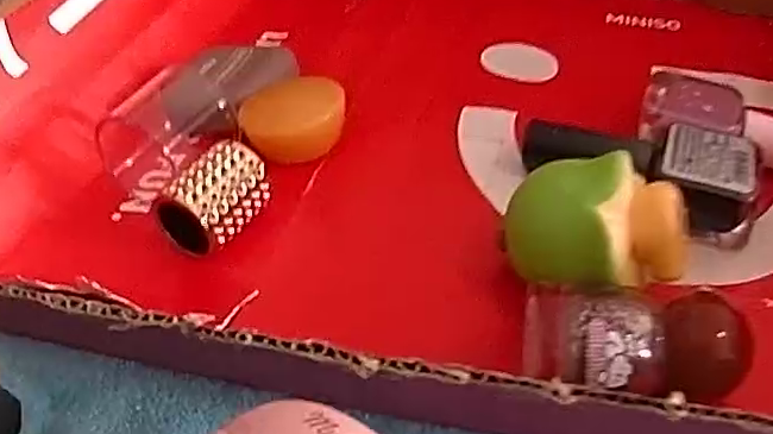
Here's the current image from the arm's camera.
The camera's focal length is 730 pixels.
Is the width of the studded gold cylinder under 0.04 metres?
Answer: Yes.
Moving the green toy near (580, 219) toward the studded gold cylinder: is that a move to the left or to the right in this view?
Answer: Left.
